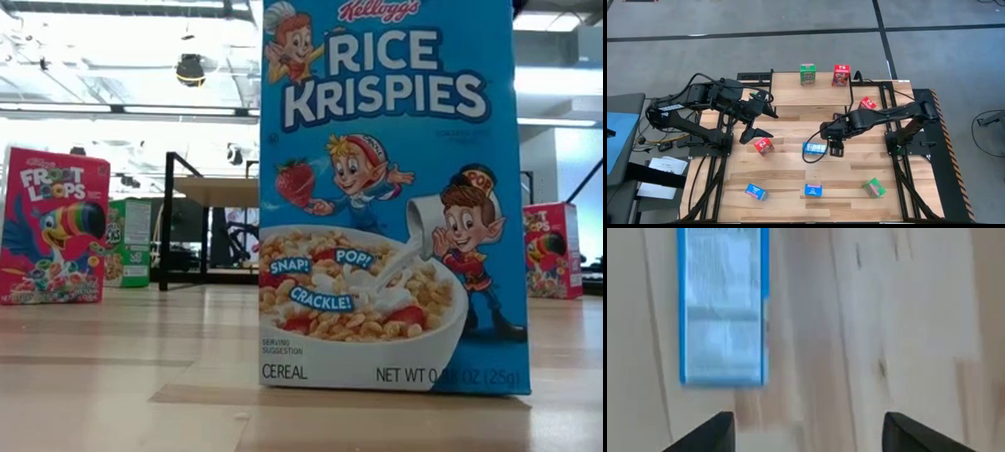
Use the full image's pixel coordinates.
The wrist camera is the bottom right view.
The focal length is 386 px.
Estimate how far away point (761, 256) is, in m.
0.190
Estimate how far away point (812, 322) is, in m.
0.262
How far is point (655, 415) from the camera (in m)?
0.256
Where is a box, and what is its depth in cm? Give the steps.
Position in the image: (724, 280)
Edges: (679, 267), (768, 267)
Size in pixels = 768 - 679 = 89 px
Physical size ≈ 4.4 cm
Depth = focal length * physical size / size in pixels = 386 * 4.4 / 89 = 19.1 cm
